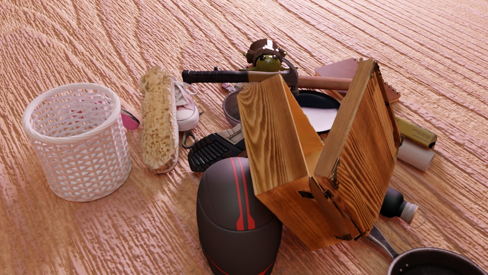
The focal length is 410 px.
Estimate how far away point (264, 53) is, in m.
1.239
